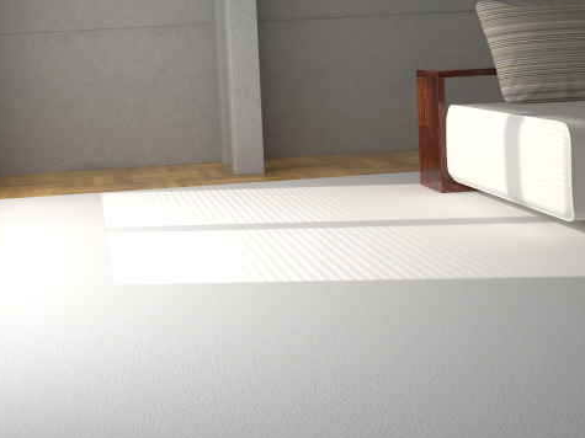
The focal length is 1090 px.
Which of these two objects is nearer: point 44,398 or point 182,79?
point 44,398

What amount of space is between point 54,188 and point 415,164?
8.43 feet

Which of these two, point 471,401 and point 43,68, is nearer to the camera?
point 471,401

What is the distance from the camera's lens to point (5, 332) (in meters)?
3.72

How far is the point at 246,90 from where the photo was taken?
7.62 meters

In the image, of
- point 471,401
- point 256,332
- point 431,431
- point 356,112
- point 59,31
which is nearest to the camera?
point 431,431

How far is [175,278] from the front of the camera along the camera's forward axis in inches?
176

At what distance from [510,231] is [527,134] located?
1.55 ft

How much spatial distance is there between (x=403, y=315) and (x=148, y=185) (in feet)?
12.7

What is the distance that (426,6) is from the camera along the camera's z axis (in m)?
8.75

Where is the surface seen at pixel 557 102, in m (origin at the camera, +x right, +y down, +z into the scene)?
(1.46, -0.65, 6.14)

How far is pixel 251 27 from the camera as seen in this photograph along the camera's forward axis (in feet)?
24.8

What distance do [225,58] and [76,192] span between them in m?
1.71

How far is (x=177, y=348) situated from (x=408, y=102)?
5.69m

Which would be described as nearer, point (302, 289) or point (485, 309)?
point (485, 309)

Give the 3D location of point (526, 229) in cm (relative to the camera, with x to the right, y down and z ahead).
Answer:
(109, 4, 526)

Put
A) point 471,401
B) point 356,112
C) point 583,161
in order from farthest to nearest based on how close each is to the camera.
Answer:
point 356,112 > point 583,161 > point 471,401

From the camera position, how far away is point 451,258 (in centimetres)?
466

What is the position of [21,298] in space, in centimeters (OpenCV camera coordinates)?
(-105, 31, 421)

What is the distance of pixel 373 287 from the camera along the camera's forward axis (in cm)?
420

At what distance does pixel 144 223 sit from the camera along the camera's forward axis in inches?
230

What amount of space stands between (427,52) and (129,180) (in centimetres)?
274

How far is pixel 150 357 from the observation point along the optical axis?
3.38 m
